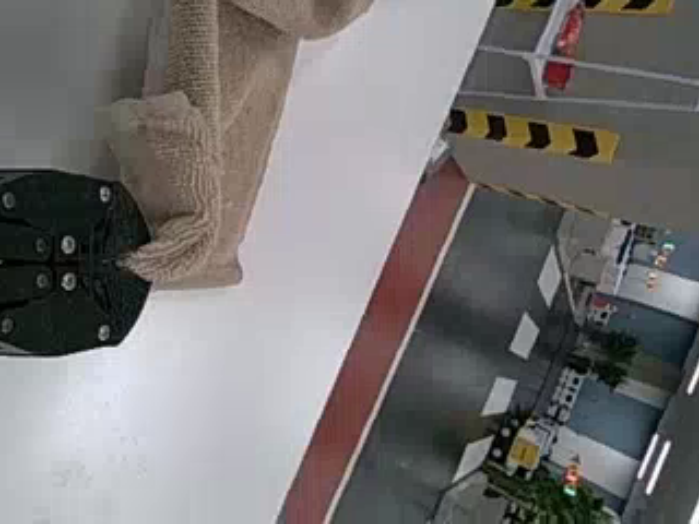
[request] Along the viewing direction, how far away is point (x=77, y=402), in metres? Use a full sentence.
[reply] Point (x=77, y=402) has a depth from the camera of 0.29 meters.
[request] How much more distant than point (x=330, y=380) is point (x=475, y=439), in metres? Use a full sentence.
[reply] With point (x=330, y=380) set to zero depth, point (x=475, y=439) sits at 6.07 meters.
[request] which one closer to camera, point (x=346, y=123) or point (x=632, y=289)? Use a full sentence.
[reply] Of point (x=346, y=123) and point (x=632, y=289), nearest the camera position is point (x=346, y=123).
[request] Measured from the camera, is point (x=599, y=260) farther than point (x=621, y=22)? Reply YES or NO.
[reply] YES
